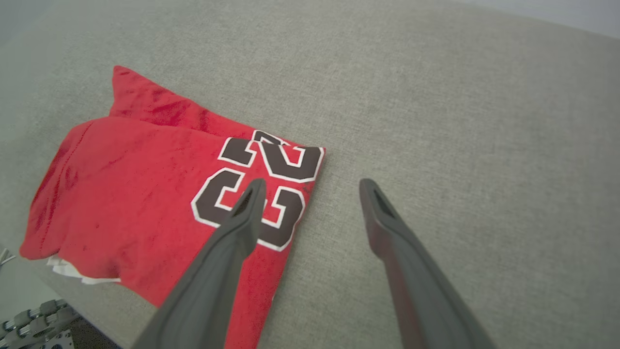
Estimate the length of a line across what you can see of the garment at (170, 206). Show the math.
Physical size ≈ 15.6 cm
Edges: (136, 292), (210, 111)
Size in the image = √((210 − 136)² + (292 − 111)²) = 196 px
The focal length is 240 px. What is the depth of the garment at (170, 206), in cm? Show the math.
Distance = focal length × physical size ÷ size in the image = 240 × 15.6 ÷ 196 = 19.1 cm
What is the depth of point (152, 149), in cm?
19.2
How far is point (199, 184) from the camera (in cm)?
17.8
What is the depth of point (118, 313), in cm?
18.3
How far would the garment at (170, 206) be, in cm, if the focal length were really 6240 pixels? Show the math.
Distance = focal length × physical size ÷ size in the image = 6240 × 15.6 ÷ 196 = 496.7 cm
